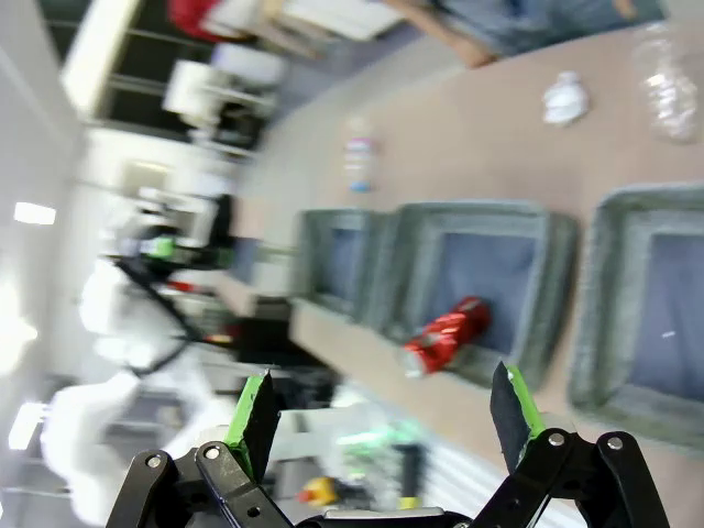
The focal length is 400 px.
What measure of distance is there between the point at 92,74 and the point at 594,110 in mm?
5178

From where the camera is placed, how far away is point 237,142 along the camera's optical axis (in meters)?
4.579

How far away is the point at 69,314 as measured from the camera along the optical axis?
4473 mm

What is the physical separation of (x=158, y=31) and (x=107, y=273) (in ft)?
16.592

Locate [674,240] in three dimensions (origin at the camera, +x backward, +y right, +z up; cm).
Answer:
(-31.6, 33.3, 3.3)

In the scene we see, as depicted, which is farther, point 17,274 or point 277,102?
point 277,102

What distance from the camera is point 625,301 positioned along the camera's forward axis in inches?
14.10

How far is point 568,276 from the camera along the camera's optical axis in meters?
0.424

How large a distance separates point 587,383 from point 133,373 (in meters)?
0.746

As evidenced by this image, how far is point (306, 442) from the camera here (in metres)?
0.848

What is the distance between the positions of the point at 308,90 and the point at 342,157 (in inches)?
125.19

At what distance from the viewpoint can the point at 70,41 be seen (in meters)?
3.250

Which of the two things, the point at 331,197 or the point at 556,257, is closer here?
the point at 556,257

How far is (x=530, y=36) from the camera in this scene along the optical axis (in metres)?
0.573

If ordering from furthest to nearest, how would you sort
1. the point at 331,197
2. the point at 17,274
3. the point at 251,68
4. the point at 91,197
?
the point at 91,197 → the point at 251,68 → the point at 17,274 → the point at 331,197

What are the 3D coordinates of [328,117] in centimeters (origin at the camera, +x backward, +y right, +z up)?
(-322.4, -17.5, 130.1)

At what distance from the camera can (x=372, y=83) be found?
2.684 m

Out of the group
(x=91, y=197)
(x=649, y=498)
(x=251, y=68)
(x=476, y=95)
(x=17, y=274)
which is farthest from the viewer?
(x=91, y=197)

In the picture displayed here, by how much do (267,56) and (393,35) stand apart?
2211 mm

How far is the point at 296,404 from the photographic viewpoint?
2825 millimetres

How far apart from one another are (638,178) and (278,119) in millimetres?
4522

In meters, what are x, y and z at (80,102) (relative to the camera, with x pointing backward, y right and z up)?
(-3.813, -3.250, 2.051)

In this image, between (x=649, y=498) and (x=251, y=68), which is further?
(x=251, y=68)
